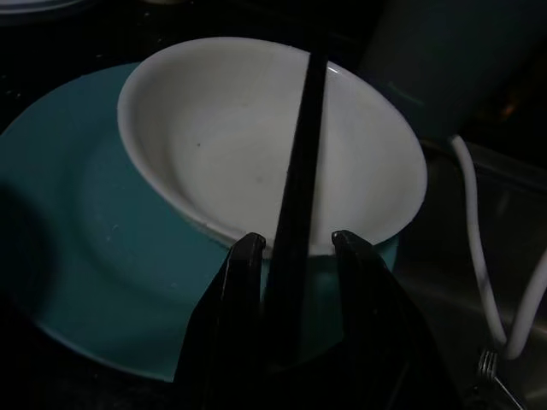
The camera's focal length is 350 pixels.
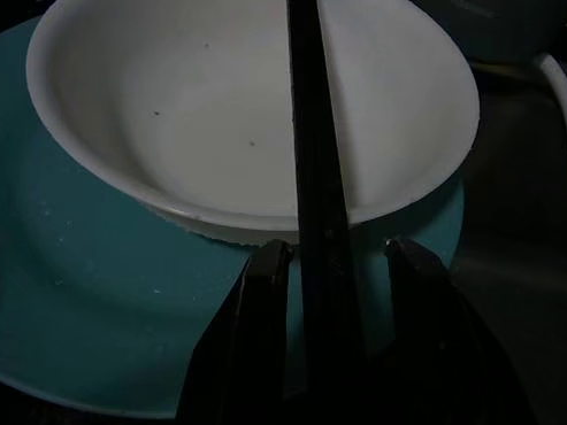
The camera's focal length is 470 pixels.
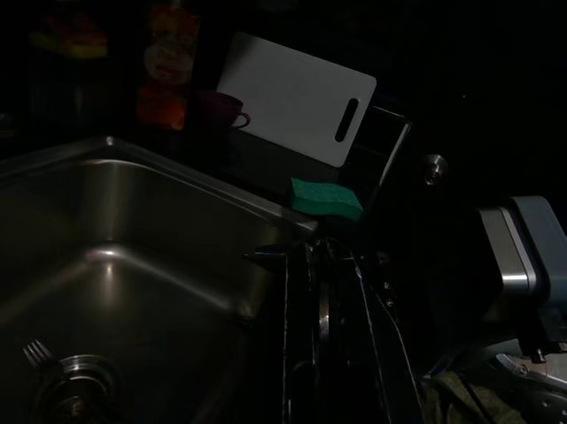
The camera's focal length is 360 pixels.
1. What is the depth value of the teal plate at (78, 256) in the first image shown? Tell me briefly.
That's 157mm.
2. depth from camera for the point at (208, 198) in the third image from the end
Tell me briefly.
181mm.
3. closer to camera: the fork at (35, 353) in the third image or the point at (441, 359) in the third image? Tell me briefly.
The point at (441, 359) in the third image is nearer the lens.
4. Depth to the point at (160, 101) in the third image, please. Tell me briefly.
Maybe 629mm.
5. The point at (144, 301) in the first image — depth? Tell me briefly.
I'd estimate 154mm.
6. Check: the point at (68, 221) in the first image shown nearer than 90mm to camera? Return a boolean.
false
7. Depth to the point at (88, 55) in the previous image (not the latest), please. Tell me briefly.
Looks like 174mm.
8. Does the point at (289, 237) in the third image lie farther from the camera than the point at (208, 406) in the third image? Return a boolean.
true
